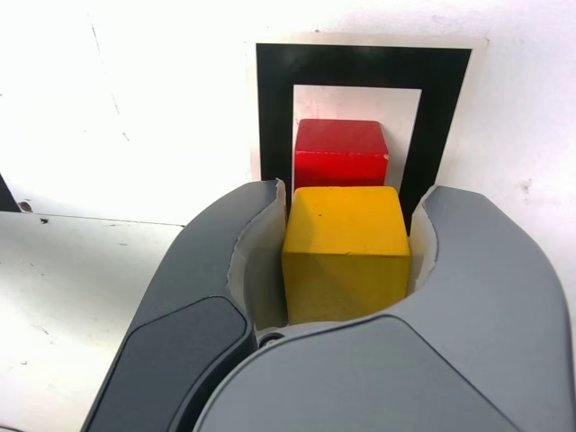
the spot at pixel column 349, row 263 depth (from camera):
11.0 cm
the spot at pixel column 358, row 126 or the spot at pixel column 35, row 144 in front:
the spot at pixel column 358, row 126
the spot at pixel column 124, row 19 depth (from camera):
16.3 cm
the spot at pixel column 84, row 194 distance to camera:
22.5 cm
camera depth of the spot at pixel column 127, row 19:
16.3 cm
